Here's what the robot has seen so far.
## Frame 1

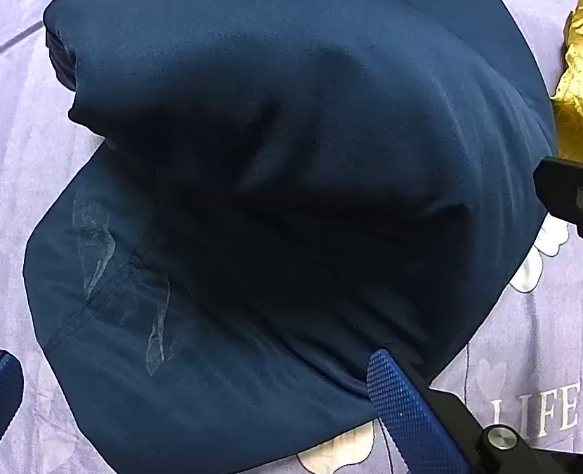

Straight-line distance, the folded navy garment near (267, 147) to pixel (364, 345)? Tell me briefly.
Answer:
Estimated: 0.156 meters.
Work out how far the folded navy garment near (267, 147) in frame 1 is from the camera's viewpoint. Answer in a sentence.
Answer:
The camera is 0.135 meters from the folded navy garment near (267, 147) in frame 1.
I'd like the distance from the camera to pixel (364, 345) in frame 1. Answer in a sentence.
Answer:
It's 0.250 meters away.
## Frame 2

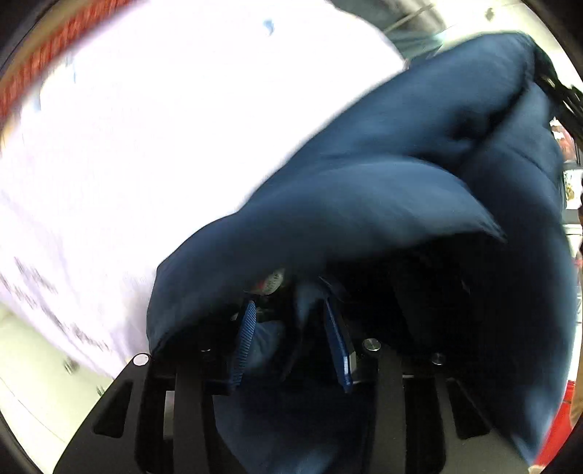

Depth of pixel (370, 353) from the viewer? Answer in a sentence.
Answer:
I'd say 0.071 meters.
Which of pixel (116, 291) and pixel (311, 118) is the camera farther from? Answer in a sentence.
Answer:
Pixel (311, 118) is the more distant one.
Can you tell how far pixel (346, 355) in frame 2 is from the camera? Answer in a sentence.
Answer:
That's 0.071 meters.
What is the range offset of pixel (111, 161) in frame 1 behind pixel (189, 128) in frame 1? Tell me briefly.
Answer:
Close to 0.140 meters.
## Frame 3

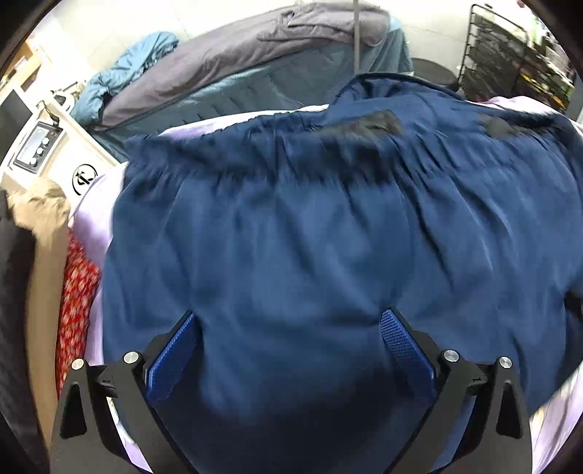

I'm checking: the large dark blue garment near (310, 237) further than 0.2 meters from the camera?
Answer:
no
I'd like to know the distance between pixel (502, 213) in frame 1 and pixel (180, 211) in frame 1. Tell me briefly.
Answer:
~0.176 meters
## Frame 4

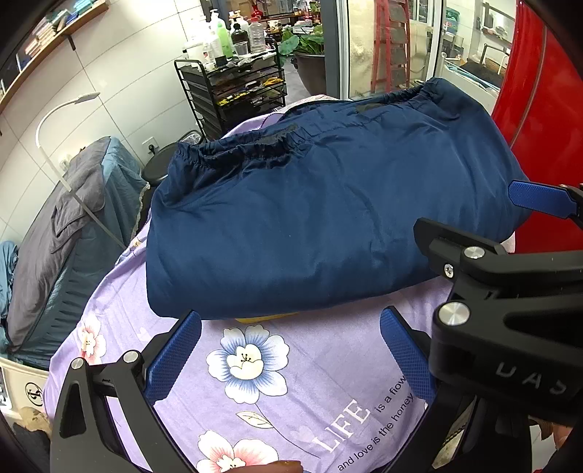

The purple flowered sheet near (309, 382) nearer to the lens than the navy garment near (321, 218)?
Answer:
no
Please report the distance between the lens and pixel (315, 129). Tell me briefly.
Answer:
About 0.297 meters from the camera.
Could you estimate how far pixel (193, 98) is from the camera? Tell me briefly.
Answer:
Roughly 0.961 meters from the viewpoint.
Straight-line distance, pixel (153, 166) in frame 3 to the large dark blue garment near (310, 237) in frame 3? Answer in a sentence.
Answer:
My estimate is 0.131 meters.
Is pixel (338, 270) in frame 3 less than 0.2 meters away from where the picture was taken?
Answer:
yes
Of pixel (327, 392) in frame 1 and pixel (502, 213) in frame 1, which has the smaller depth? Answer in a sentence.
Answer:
Pixel (502, 213) in frame 1 is closer to the camera.
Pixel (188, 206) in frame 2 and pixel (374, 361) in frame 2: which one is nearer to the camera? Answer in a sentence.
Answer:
The nearer one is pixel (374, 361) in frame 2.
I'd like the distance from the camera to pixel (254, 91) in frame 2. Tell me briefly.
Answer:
About 0.209 meters from the camera.
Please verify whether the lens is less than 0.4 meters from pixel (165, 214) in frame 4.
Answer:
yes
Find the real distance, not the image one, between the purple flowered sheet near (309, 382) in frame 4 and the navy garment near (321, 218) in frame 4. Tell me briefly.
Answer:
Looks like 0.245 meters.
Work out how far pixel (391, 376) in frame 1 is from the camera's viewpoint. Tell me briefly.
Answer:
0.108 meters from the camera.
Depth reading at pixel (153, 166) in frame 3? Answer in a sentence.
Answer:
Pixel (153, 166) in frame 3 sits about 0.141 meters away.
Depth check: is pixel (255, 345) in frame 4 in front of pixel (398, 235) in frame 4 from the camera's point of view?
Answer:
no
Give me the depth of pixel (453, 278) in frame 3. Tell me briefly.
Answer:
About 0.101 meters.
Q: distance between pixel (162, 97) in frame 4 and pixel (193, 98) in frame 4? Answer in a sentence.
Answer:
They're about 0.283 meters apart.
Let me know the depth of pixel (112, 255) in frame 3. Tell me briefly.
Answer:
Approximately 0.120 meters.
